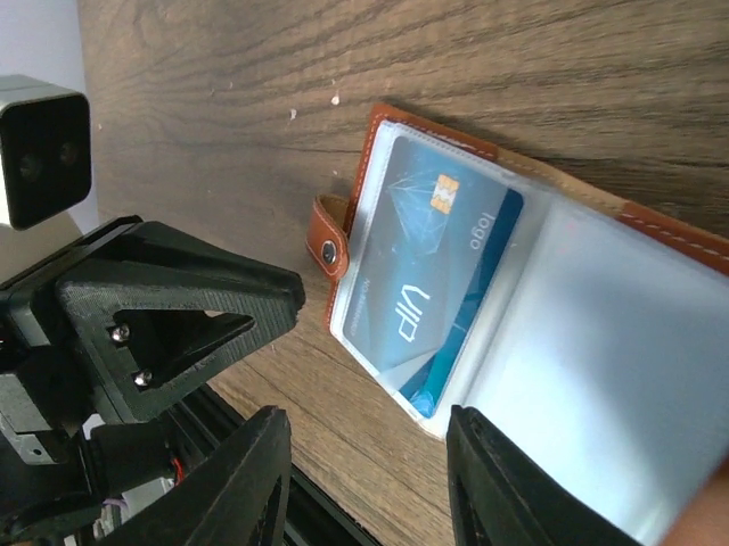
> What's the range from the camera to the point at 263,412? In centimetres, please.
8.8 centimetres
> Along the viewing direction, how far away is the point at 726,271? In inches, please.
3.4 inches
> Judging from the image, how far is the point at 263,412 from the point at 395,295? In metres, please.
0.082 metres
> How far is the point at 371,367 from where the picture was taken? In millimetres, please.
178 millimetres
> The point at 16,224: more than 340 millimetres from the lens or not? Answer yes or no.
No
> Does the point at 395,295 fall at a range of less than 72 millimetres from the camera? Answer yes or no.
No
